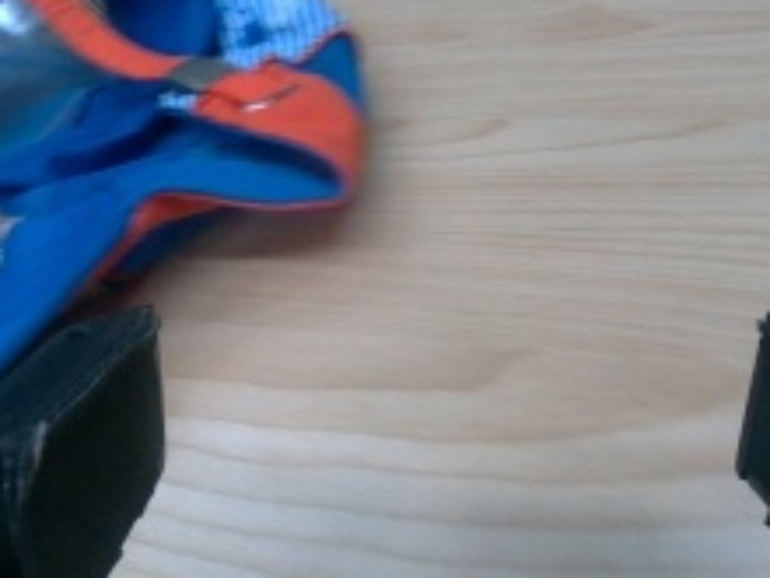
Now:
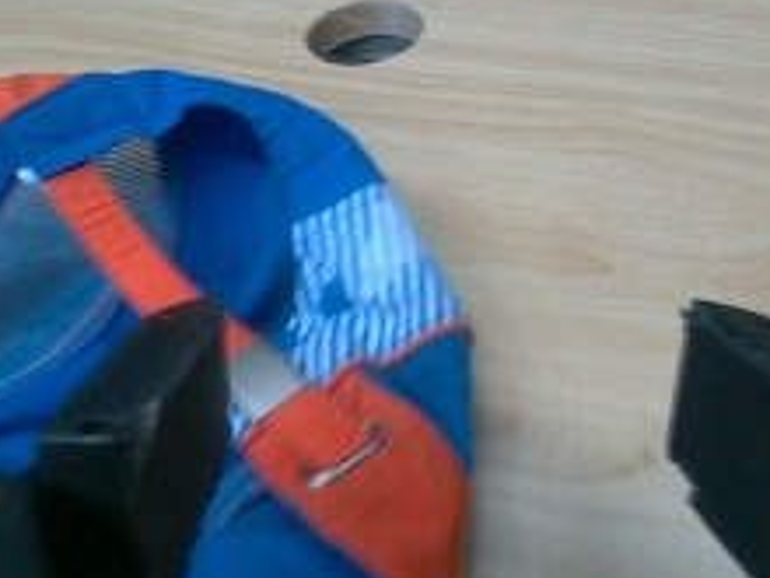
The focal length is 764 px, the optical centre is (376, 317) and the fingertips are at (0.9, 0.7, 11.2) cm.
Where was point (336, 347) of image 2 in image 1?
[259, 57]
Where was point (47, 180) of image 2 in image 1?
out of view
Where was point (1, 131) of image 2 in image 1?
out of view
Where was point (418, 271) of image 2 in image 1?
[314, 2]
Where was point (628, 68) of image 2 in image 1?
out of view
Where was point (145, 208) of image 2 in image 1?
[99, 14]
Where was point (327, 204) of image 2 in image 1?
out of view
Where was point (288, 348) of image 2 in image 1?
[223, 61]
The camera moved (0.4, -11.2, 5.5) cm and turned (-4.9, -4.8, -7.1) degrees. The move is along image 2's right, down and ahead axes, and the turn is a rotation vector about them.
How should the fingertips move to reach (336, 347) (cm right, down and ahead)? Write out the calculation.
Match in image 1: (259, 57)
Lens distortion: small
Without the rotation = (259, 57) rotated by (4.9, 4.8, 7.1) degrees = (359, -25)
Shift in y = -25 - 347 = -372 px
Pixels from centre = -25 - 317 = -342 px
Depth = (focal length · move down - pixels from centre · move ahead) / shift = (764 · (-11.2) - (-342) · 5.5) / (-372) = (-8556.8 - (-1881)) / (-372) = -6675.8 / (-372) = 17.9 cm
Right of the camera = (x - centre x) · depth / focal length = (336 - 376) · 17.9 / 764 = -0.9 cm
Down from the camera = (y - centre y) · depth / focal length = (347 - 317) · 17.9 / 764 = 0.7 cm
Offset = (right, down, depth) - fingertips = (-0.9, 0.7, 17.9) - (0.9, 0.7, 11.2) = (-1.8, 0.0, 6.7) cm
Would the fingertips close on that exact spot? no
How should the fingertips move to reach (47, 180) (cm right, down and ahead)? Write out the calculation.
Match in image 1: out of view, so can't triangulate
Depth ≈ 20.9 cm
Right of the camera = (x - centre x) · depth / focal length = (47 - 376) · 20.9 / 764 = -9.0 cm
Down from the camera = (y - centre y) · depth / focal length = (180 - 317) · 20.9 / 764 = -3.7 cm
Offset = (right, down, depth) - fingertips = (-9.0, -3.7, 20.9) - (0.9, 0.7, 11.2) = (-9.9, -4.4, 9.7) cm
Would the fingertips close on that exact spot? no
